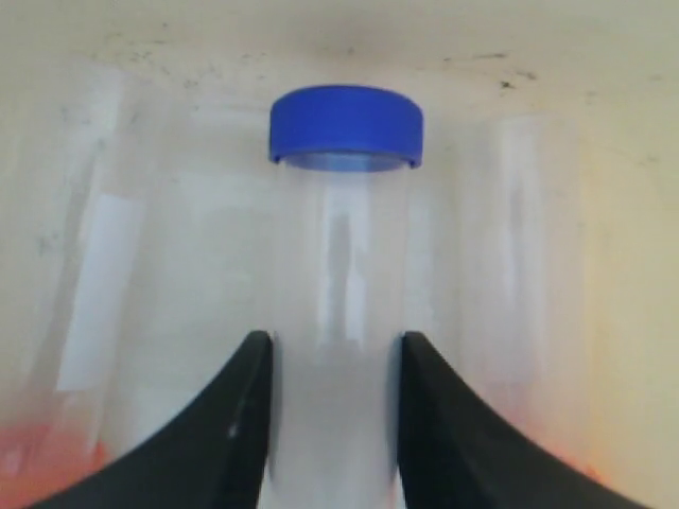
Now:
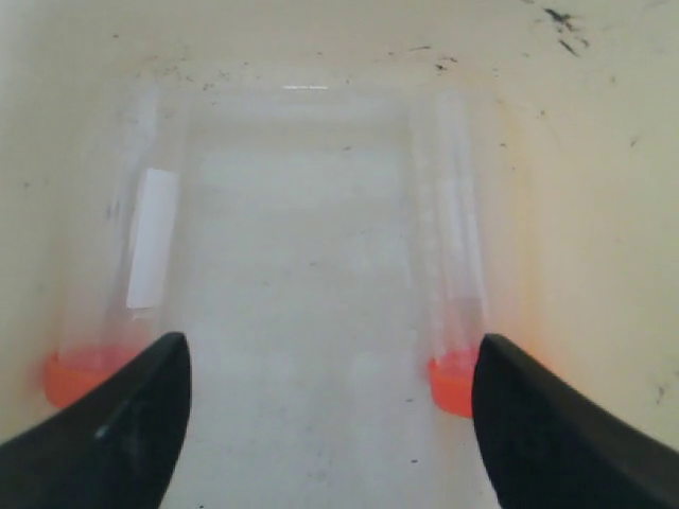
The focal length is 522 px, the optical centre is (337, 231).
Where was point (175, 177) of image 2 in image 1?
[138, 202]
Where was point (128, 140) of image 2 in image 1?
[76, 148]
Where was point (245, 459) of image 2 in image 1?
out of view
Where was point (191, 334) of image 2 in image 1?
[147, 419]
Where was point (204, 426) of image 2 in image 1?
out of view
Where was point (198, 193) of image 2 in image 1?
[169, 226]
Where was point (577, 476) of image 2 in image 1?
on the gripper
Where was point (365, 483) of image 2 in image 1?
out of view
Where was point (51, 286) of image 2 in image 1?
out of view
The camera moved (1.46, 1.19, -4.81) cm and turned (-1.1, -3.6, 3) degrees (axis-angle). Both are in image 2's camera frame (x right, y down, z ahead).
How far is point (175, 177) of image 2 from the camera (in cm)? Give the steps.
Same point in image 1: (138, 202)
Lens distortion: small
Corrected for the turn = (138, 202) rotated by (1.1, 3.6, -3) degrees = (173, 202)
Disparity in y = 202 - 177 = 25 px
Pixels from centre = 202 - 231 = -29 px
Depth = (focal length * move down - pixels from centre * move ahead) / disparity = (522 * 1.19 - (-29) * (-4.81)) / 25 = (621.18 - 139.49) / 25 = 481.69 / 25 = 19.3 cm
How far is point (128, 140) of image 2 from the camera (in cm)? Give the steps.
Same point in image 1: (76, 148)
Lens distortion: small
Corrected for the turn = (76, 148) rotated by (1.1, 3.6, -3) degrees = (111, 153)
Disparity in x = 111 - 128 = -17 px
Pixels from centre = 111 - 337 = -226 px
Depth = (focal length * move right - pixels from centre * move ahead) / disparity = (522 * 1.46 - (-226) * (-4.81)) / (-17) = (762.12 - 1087.06) / (-17) = -324.94 / (-17) = 19.1 cm
